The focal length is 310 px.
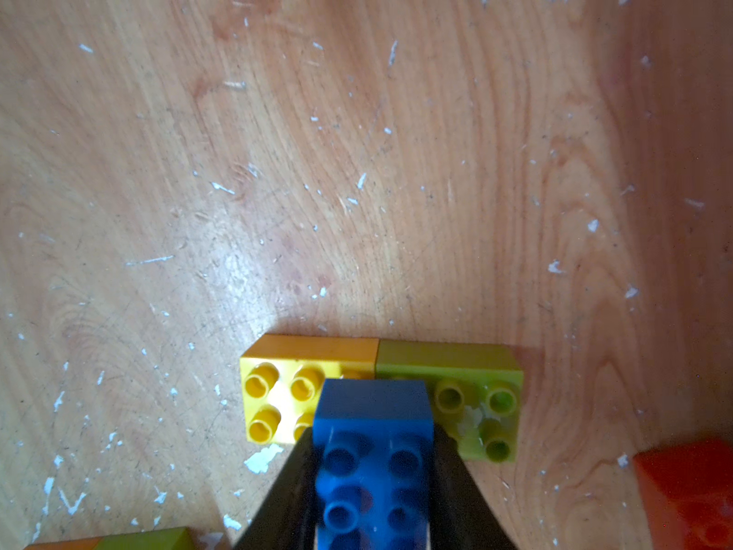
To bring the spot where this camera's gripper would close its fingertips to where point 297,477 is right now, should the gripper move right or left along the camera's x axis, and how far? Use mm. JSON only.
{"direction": "left", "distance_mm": 18}

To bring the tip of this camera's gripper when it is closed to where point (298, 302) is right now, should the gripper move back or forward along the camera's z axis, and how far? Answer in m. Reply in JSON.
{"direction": "forward", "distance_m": 0.031}

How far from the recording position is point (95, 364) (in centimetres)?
14.6

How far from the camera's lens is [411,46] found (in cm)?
10.4

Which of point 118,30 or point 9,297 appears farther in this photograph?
point 9,297

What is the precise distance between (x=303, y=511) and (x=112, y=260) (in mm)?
128

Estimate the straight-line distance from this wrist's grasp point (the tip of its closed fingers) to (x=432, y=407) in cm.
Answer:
2.3

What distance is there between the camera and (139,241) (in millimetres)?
131

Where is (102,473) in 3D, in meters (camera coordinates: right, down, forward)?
(-0.130, 0.091, 0.158)

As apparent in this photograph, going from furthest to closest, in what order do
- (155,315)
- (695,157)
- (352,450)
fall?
1. (155,315)
2. (695,157)
3. (352,450)

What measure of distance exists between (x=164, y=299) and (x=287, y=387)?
0.07 meters

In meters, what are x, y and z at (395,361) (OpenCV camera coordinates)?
(0.010, 0.028, 0.109)

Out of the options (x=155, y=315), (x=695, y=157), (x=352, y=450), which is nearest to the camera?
(x=352, y=450)

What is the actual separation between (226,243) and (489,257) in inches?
4.08

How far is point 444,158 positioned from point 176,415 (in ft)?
0.51

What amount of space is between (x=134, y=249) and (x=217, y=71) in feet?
0.25

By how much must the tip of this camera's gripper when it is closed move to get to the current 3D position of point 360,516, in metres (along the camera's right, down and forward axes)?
(-0.005, 0.006, -0.020)

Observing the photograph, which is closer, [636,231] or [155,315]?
[636,231]

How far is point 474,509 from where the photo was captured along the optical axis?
0.192 feet

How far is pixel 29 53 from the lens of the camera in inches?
4.80

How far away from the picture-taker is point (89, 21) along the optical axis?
0.12 m

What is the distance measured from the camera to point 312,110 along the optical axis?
112mm

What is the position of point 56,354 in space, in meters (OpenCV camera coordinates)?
(-0.144, 0.035, 0.148)

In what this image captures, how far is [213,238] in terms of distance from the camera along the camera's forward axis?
0.13 meters

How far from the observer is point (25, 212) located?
13.6 centimetres

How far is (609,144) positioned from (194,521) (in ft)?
0.77
